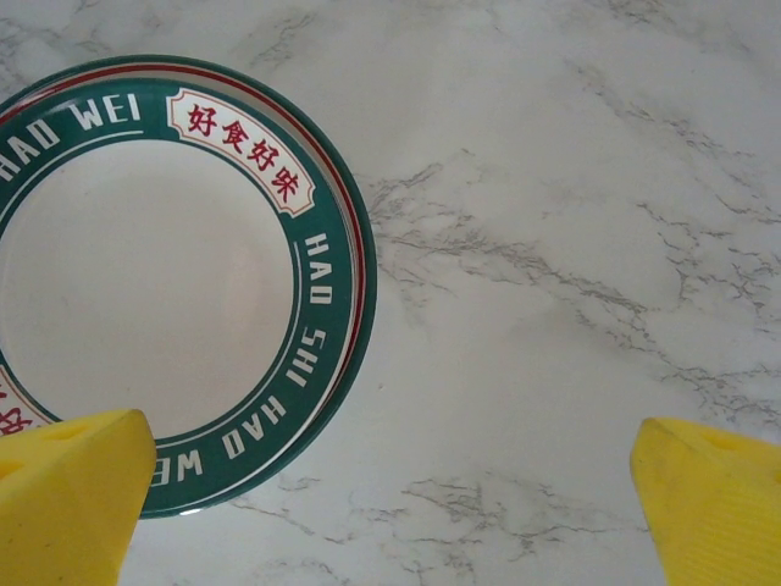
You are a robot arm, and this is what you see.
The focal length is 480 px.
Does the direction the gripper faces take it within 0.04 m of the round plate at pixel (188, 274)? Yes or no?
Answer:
No.
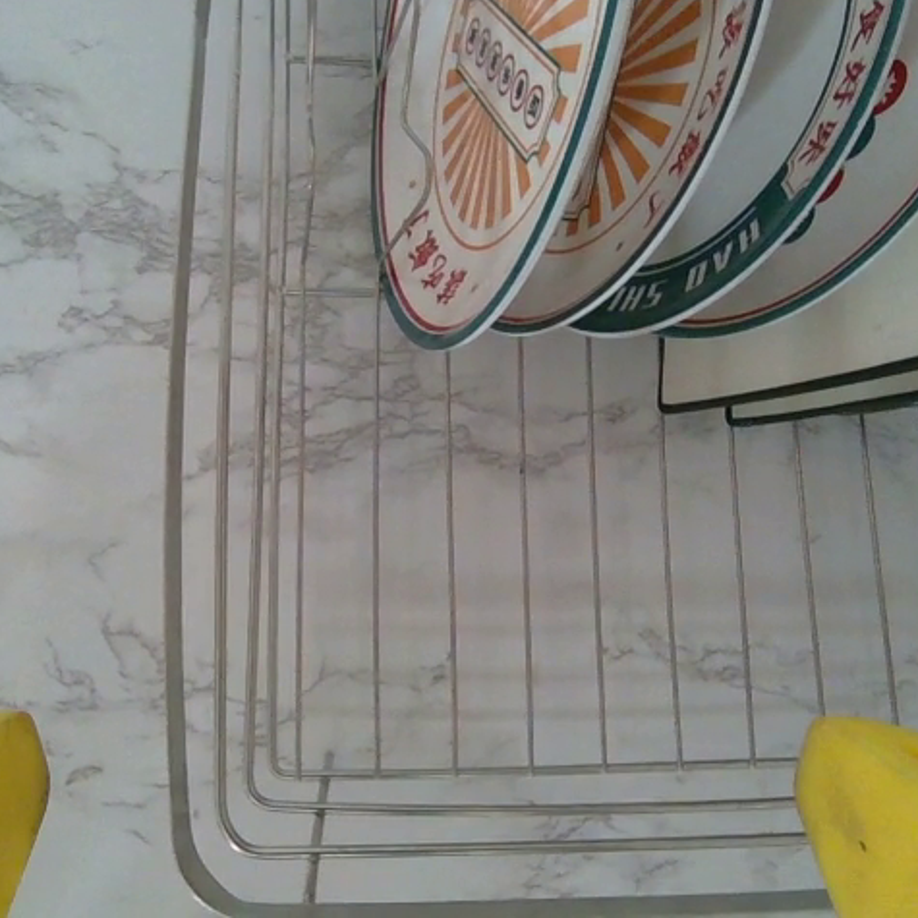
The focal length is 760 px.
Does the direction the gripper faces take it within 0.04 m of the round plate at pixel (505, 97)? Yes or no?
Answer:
No.
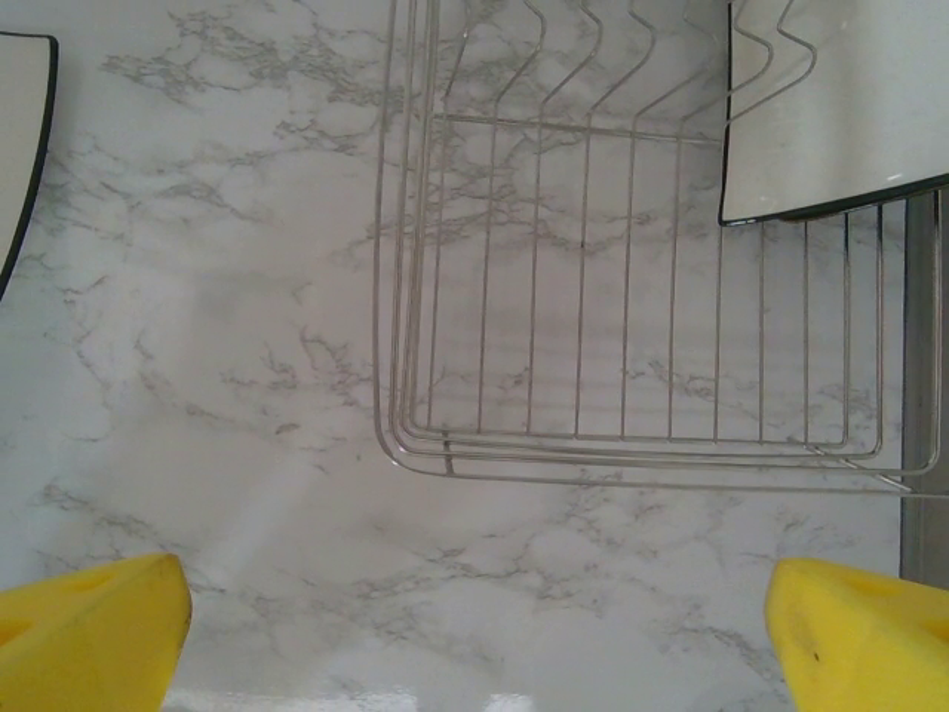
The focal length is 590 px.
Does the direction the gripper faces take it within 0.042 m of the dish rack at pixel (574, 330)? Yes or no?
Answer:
No.
